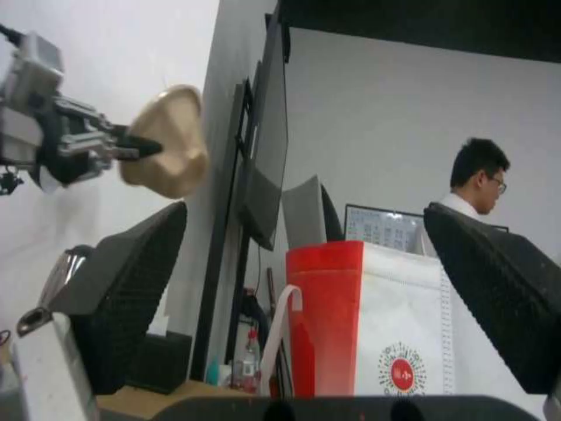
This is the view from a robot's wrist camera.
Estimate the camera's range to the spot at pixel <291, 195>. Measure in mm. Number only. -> 2022
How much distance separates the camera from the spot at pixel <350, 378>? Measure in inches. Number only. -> 11.6
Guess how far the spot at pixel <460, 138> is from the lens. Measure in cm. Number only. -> 311.1
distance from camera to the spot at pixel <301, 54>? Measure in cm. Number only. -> 346.5
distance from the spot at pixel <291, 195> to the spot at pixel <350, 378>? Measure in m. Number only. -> 1.742
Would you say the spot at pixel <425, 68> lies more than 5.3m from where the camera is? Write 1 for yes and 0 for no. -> 0
